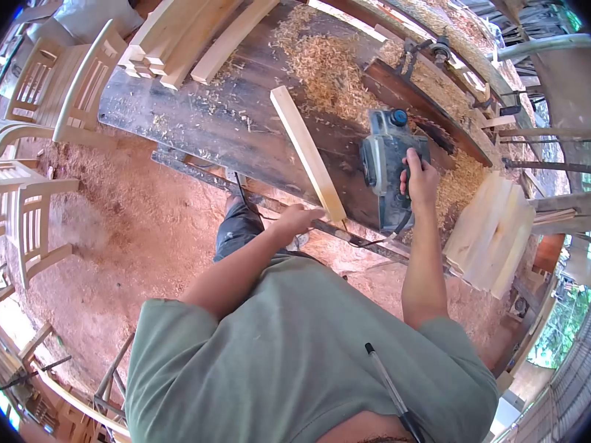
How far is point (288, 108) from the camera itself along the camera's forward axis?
19.78 inches

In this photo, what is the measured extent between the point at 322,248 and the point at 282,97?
103.1 centimetres

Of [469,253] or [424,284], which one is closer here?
[424,284]

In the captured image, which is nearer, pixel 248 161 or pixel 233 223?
pixel 248 161

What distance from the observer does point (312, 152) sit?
53.0 centimetres

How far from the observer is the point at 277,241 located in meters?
0.476

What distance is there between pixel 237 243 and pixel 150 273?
1074 millimetres

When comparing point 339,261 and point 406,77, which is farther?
point 339,261

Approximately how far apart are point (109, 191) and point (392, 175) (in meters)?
1.543

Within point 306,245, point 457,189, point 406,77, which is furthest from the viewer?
point 306,245

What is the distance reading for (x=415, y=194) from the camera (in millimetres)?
419

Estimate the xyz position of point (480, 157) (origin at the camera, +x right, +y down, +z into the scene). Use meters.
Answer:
(0.677, -0.236, 0.599)

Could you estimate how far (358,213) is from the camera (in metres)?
0.635

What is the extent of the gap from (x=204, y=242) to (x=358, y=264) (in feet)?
3.249

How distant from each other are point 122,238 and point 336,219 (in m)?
1.355

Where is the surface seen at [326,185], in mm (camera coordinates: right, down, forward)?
(77, -90, 554)

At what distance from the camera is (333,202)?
0.566 m

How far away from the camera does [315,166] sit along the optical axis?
540mm

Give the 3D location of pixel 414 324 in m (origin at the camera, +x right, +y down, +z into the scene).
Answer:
(0.230, 0.201, 0.365)

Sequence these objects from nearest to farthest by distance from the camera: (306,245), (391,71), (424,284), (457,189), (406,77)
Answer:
(424,284), (391,71), (406,77), (457,189), (306,245)

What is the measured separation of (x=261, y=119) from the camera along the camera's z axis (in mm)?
545

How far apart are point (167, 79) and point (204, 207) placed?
87.5 centimetres

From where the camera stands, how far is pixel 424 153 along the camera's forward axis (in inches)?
19.14
